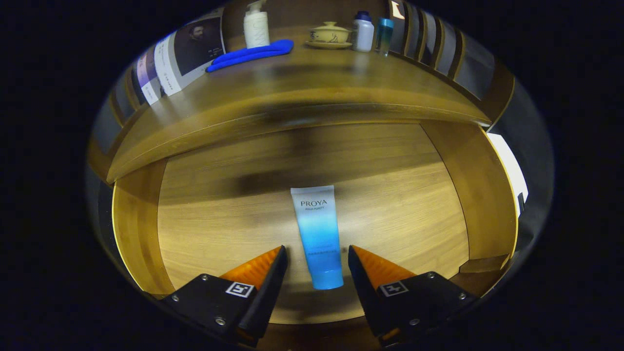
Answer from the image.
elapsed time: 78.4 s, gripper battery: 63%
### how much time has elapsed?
78.4 seconds have elapsed.

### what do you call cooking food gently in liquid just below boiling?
simmering

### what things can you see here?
there's a white and blue tube in an open wooden drawer, with a pump bottle, a blue cloth, a lidded cup and a couple of small bottles on the surface behind it.

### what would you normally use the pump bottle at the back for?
dispensing lotion or liquid soap

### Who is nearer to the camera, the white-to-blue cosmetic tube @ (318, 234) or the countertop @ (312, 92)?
the countertop

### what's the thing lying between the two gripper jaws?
a white and blue cosmetic tube

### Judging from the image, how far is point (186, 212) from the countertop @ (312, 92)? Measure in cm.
22.9 centimetres

